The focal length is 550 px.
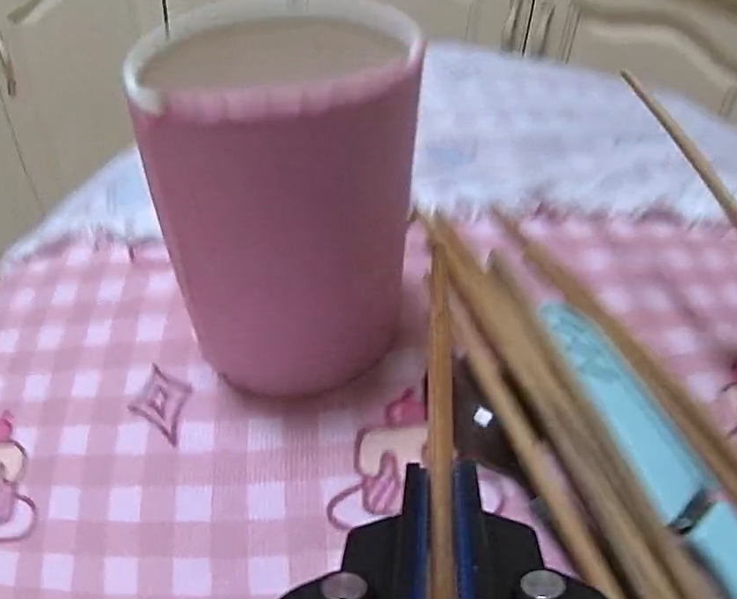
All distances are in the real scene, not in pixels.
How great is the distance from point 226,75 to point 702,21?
0.717 m

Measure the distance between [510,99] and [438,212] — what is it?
138mm

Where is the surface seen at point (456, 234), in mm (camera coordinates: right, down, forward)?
(39, -29, 241)

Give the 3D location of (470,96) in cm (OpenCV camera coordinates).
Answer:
(6.3, -13.3, 33.3)

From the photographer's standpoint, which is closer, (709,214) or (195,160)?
(195,160)

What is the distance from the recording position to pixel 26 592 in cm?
13.1

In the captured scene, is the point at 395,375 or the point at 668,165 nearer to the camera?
the point at 395,375

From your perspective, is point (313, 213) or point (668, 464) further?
point (668, 464)

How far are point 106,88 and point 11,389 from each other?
107.0 centimetres

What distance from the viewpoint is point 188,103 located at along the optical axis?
0.112 meters

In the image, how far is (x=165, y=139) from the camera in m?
0.122

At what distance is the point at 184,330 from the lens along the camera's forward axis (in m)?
0.204

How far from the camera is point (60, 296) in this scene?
0.217 m

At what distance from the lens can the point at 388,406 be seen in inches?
7.19

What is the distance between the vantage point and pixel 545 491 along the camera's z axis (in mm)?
159

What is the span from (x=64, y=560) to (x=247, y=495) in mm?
68

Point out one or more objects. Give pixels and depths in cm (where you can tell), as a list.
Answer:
- light blue utensil (643, 424): 17.0 cm
- wooden chopstick (440, 371)
- pink cup (280, 211): 13.2 cm
- pink checked tablecloth (77, 477): 16.1 cm

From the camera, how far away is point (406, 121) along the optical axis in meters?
0.127
